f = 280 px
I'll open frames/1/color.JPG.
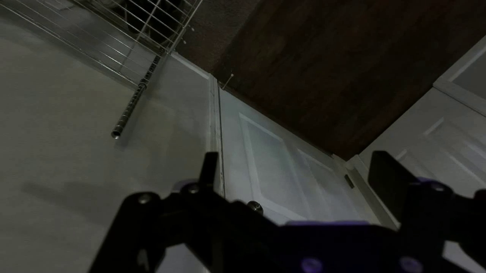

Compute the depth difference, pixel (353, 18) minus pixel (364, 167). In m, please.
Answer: -0.39 m
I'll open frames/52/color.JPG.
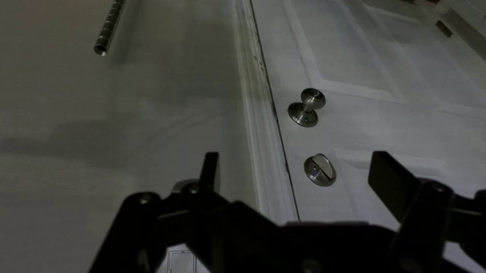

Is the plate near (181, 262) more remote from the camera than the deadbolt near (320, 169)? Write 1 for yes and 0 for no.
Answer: 0
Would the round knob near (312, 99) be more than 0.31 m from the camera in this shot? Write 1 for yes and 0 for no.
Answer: 1
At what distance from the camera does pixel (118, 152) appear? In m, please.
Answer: 0.41 m
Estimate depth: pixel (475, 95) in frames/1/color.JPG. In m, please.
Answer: 1.46 m
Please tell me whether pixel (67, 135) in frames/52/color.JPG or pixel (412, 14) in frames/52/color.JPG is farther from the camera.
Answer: Pixel (412, 14) in frames/52/color.JPG
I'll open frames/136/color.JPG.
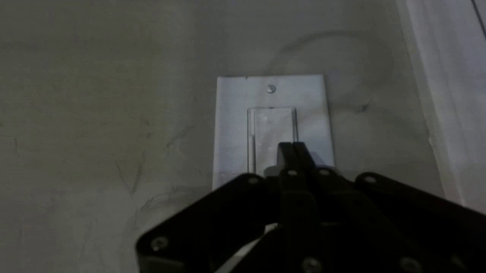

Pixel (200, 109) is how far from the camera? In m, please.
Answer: 0.21 m
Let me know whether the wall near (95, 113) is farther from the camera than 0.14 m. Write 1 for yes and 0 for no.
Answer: 1
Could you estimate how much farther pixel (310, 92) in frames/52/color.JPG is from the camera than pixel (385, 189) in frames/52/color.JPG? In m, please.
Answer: 0.42 m
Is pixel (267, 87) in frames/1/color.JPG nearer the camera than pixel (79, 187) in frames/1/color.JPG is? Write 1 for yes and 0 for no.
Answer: 0
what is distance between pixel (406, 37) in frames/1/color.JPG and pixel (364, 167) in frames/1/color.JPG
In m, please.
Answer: 0.80 m
